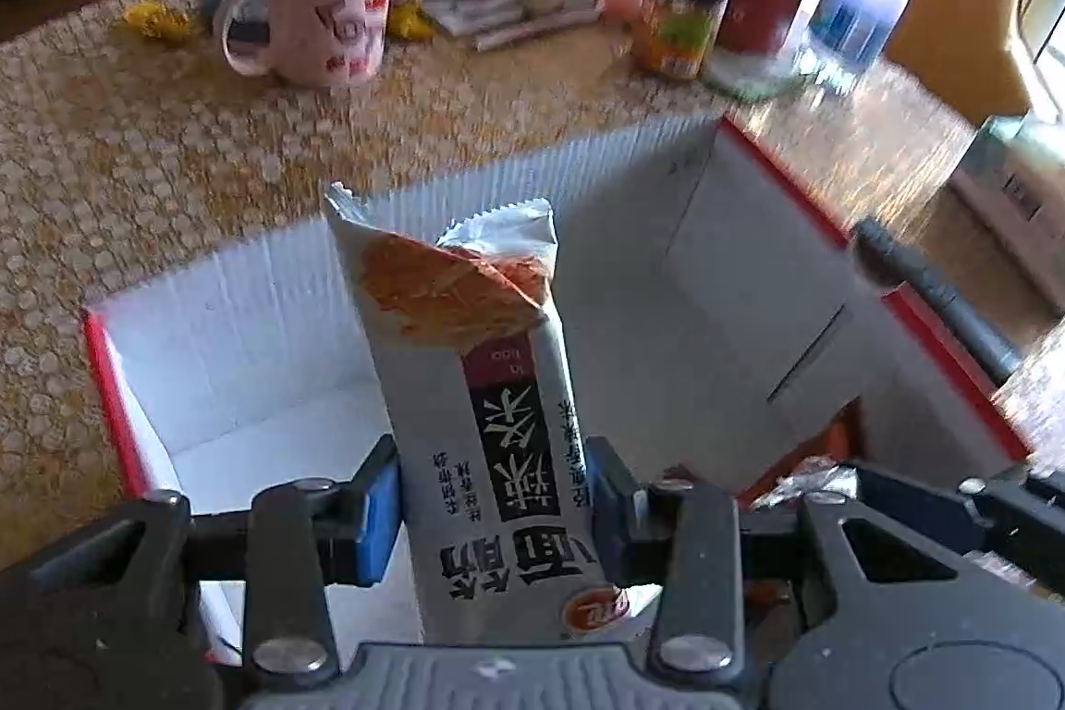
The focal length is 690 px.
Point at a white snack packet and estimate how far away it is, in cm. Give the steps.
Location: (473, 372)
Edges: (389, 422), (573, 396)
Size in the image = sqrt((573 - 389)^2 + (422 - 396)^2) = 186 px
True size: about 3.7 cm
Depth = focal length * true size / size in the image = 690 * 3.7 / 186 = 13.7 cm
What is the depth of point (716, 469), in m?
0.30
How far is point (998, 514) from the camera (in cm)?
14.5
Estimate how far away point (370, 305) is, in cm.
13.6
